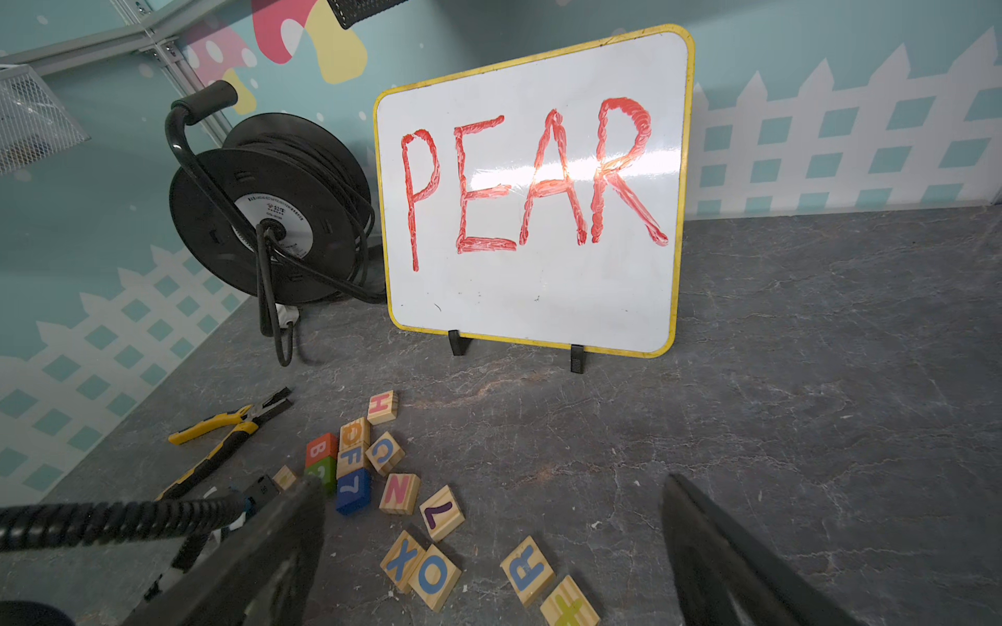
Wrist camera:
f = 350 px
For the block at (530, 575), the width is 31 mm.
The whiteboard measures 349 mm across.
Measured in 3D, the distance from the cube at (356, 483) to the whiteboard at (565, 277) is 291 mm.
